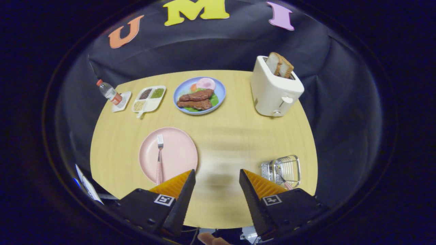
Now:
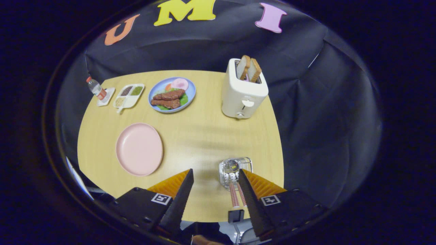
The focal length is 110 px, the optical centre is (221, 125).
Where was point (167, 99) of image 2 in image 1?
[196, 100]
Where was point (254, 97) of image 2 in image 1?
[292, 93]
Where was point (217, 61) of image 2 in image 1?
[238, 59]
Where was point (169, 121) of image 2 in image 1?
[201, 124]
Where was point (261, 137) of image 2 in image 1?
[296, 135]
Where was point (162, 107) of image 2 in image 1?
[191, 108]
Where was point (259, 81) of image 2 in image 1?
[292, 78]
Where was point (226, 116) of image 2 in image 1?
[260, 115]
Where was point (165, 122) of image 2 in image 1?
[196, 125]
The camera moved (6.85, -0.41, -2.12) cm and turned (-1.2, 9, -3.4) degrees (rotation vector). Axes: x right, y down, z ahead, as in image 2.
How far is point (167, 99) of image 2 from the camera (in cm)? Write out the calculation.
Match in image 1: (196, 100)
Lens distortion: too large to triangulate
Depth: about 37.8 cm
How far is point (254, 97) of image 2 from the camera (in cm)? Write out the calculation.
Match in image 1: (292, 93)
Lens distortion: too large to triangulate
Depth: about 30.1 cm
